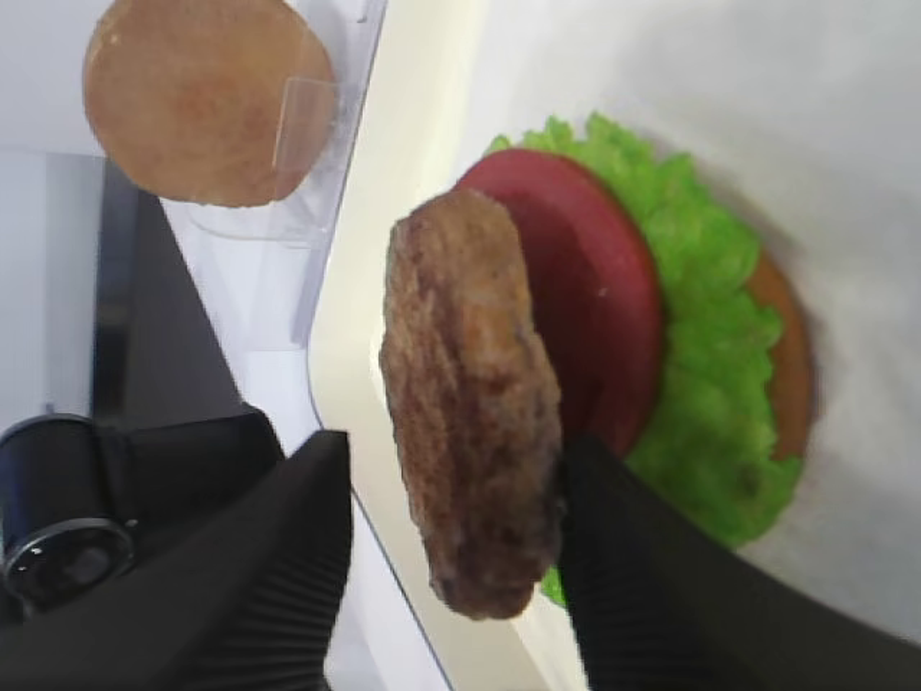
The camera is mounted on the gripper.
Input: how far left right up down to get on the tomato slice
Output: Approximately 1.1 inches to the right and 0.9 inches up.
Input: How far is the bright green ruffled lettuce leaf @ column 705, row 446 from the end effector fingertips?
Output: approx 2.0 inches
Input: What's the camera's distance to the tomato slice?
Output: Somewhere near 5.8 inches.
